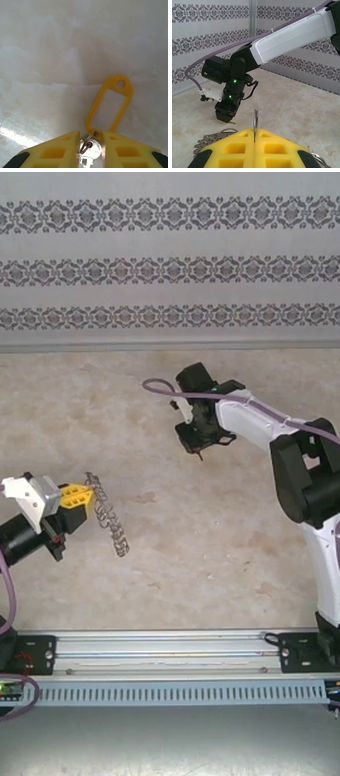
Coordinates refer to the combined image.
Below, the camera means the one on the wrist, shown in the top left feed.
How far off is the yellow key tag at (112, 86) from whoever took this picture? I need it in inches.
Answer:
The camera is 4 inches from the yellow key tag at (112, 86).
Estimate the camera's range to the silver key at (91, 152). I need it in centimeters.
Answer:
Estimated at 10 centimeters.
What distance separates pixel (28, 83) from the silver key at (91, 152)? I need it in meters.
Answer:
About 0.07 meters, straight-line.
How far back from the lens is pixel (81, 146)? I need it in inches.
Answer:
That's 4 inches.
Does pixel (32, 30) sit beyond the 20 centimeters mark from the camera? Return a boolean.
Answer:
False
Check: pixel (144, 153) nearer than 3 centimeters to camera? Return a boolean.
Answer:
False
